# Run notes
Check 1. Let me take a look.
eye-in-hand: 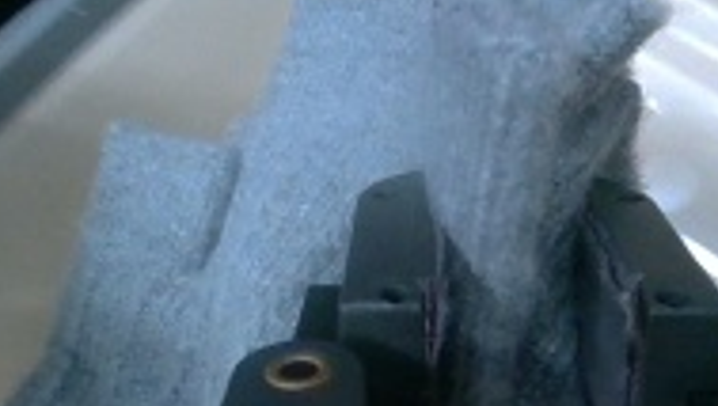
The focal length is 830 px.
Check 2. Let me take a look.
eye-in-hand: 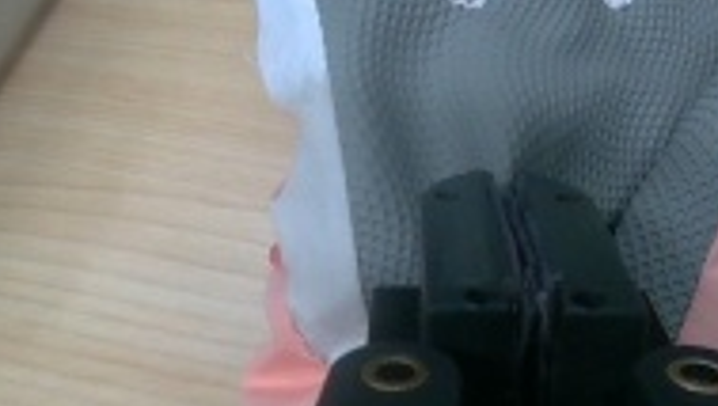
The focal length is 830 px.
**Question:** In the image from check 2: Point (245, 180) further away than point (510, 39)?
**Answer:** Yes.

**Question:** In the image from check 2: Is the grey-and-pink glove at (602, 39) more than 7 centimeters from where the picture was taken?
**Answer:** Yes.

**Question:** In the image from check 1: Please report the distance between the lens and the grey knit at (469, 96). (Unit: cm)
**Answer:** 10.1 centimeters.

